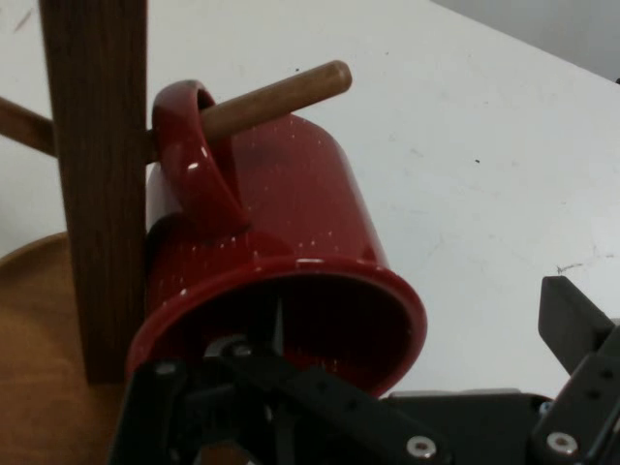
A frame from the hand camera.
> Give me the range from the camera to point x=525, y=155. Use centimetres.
~44.1 cm
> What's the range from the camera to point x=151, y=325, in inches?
~6.7 in
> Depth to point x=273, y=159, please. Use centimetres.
~20.2 cm
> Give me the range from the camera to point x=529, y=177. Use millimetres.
~422 mm
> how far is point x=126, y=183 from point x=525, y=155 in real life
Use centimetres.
~34.9 cm
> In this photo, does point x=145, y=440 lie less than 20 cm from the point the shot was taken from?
Yes
